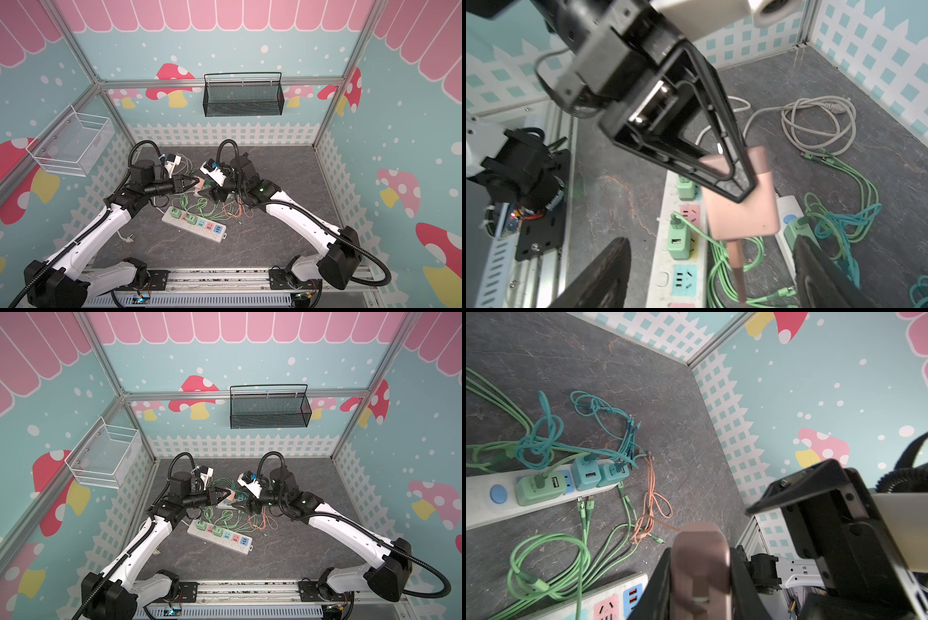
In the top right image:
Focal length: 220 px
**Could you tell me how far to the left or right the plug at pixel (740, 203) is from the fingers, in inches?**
Around 0.7 inches to the right.

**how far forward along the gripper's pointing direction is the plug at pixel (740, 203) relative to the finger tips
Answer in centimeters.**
Approx. 3.1 centimeters.

